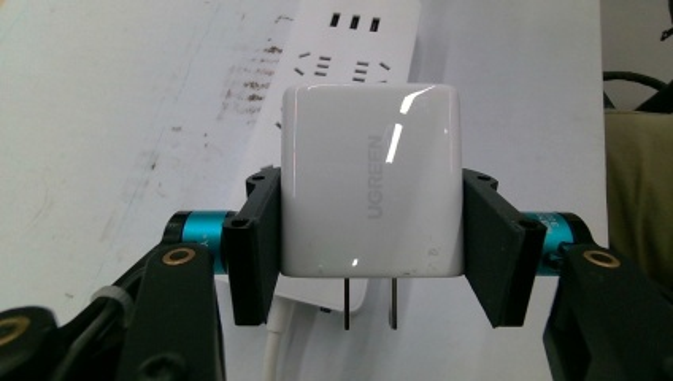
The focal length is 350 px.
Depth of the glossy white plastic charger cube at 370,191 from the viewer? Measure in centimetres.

About 7.7 centimetres

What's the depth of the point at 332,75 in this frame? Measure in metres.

About 0.221 metres

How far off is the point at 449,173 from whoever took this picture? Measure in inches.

About 3.1 inches

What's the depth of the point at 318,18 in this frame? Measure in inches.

About 9.4 inches

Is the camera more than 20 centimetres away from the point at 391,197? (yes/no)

No

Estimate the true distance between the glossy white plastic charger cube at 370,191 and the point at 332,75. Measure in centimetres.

About 16.2 centimetres

